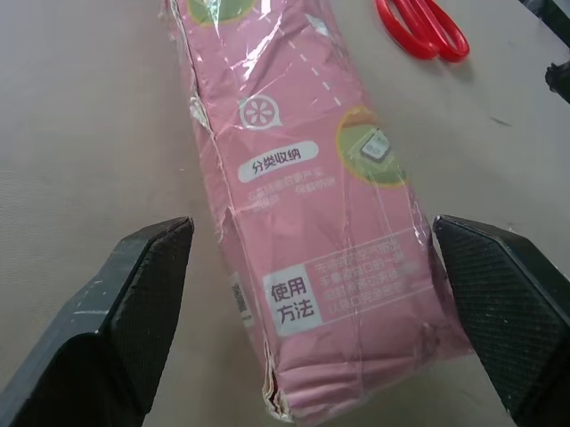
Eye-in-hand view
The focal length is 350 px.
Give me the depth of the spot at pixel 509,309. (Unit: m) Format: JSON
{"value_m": 0.069}

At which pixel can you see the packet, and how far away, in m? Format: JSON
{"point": [303, 177], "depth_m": 0.094}

